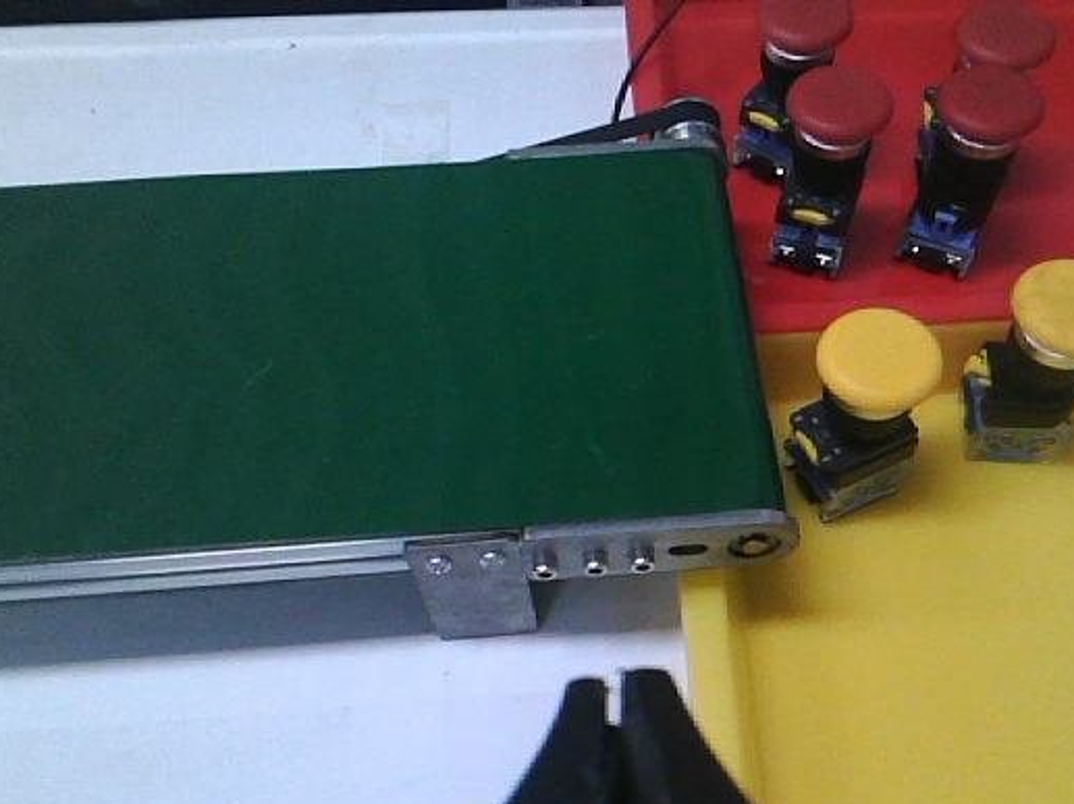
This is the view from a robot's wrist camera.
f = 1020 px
After spinning the image a full circle, would the yellow tray located at (998, 701) lie left or right of centre?

Right.

Turned upside down by a half turn, would the image show the yellow tray located at (998, 701) in its right half?

No.

